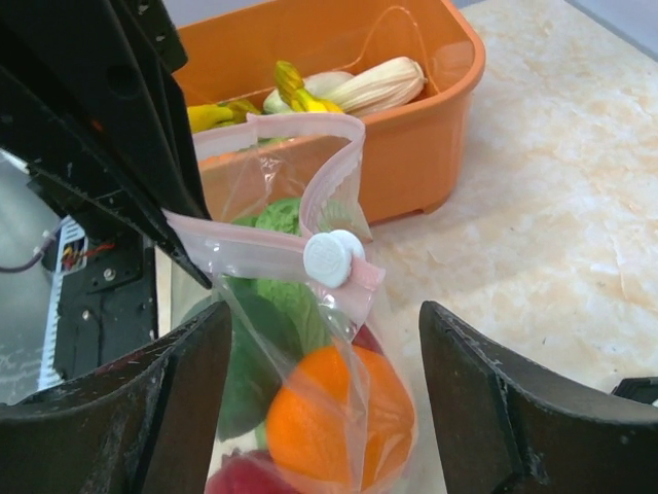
### Need depth of the spot at 112,436 from the camera.
a: 0.07m b: 0.03m
a

### How far away from the viewer does the spot at 629,150 sit?
a: 0.36m b: 0.50m
b

### Estimate depth: the spot at 548,448.
a: 0.06m b: 0.02m c: 0.03m d: 0.12m
a

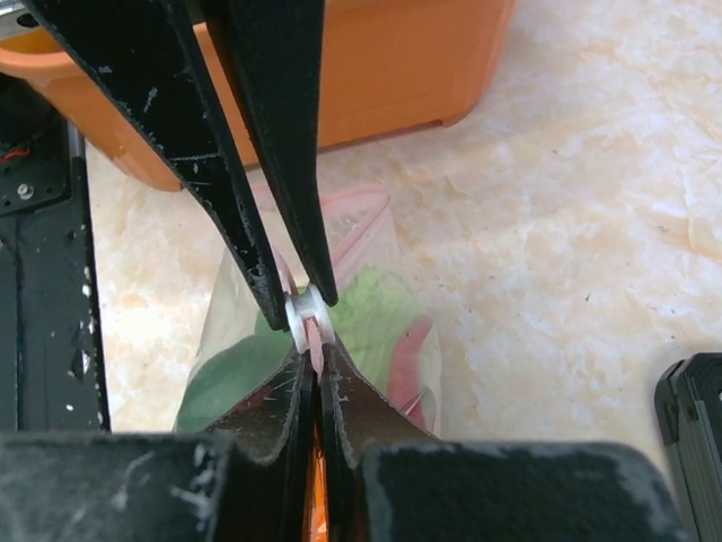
### Need depth of the spot at 397,43 from the camera.
a: 0.32m b: 0.95m c: 0.55m
a

### How far away from the viewer does the spot at 634,69 sit?
a: 0.45m b: 0.66m c: 0.96m
a

### Estimate depth: the spot at 415,70.
a: 0.16m b: 0.35m
b

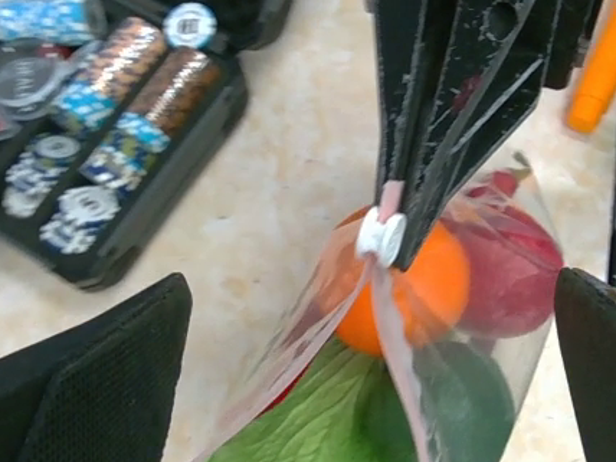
### Need depth of the spot at 354,202 from the camera.
a: 1.06m b: 0.50m
b

### How far away from the viewer does the spot at 596,351 sit?
a: 0.11m b: 0.17m
a

### Estimate depth: the spot at 479,19.
a: 0.15m b: 0.09m
a

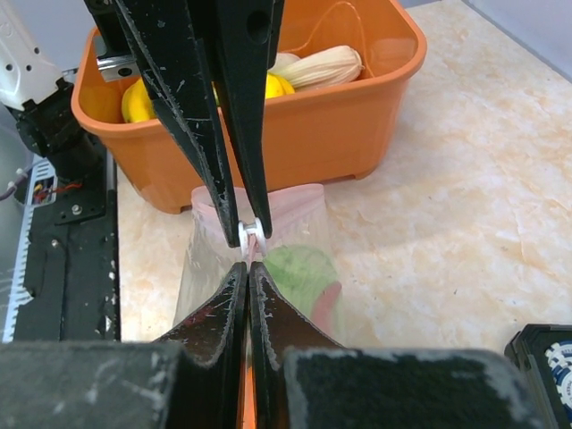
### Need depth of the spot at 370,214 from the camera.
a: 0.75m b: 0.49m c: 0.32m d: 0.21m
b

### How far away from the viewer does the spot at 269,99 sit?
a: 0.37m b: 0.21m
a

### Estimate depth: the spot at 249,276.
a: 0.13m b: 0.22m
a

